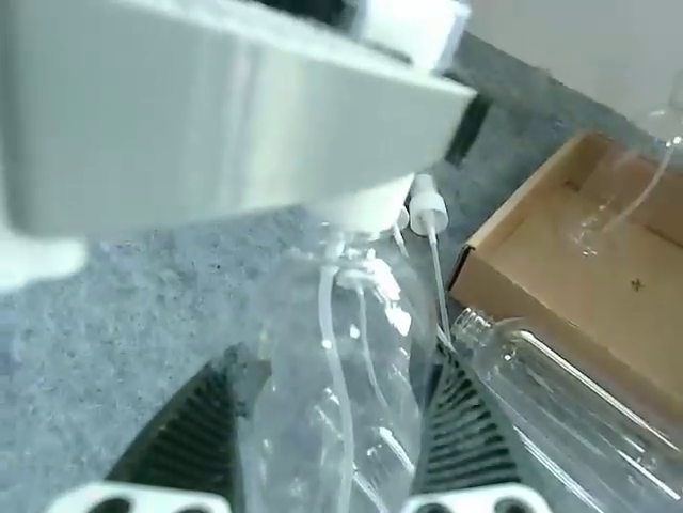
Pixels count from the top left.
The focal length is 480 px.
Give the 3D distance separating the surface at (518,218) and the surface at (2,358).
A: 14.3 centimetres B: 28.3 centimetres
B
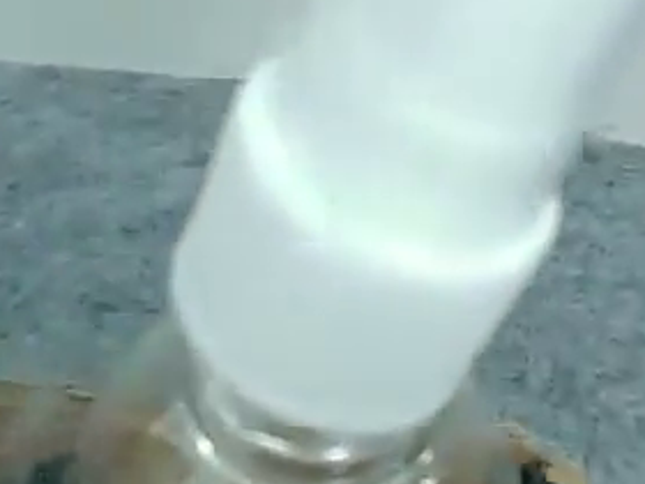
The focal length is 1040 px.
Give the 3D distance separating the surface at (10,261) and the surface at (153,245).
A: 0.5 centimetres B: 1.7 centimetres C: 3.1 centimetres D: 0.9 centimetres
C
